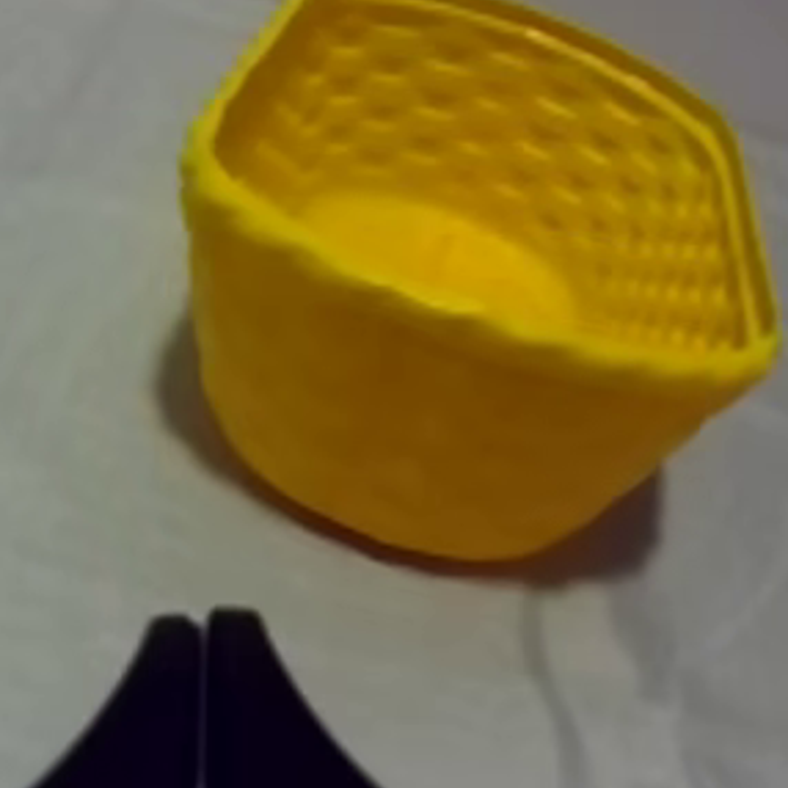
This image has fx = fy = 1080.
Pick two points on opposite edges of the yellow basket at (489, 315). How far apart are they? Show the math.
Actual span ≈ 16.1 cm
Opposite edges: (190, 142), (720, 406)
Span in the image = √((720 - 190)² + (406 - 142)²) = 592 px
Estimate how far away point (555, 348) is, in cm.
25.7
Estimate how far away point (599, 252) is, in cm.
44.0
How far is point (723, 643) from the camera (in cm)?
33.6
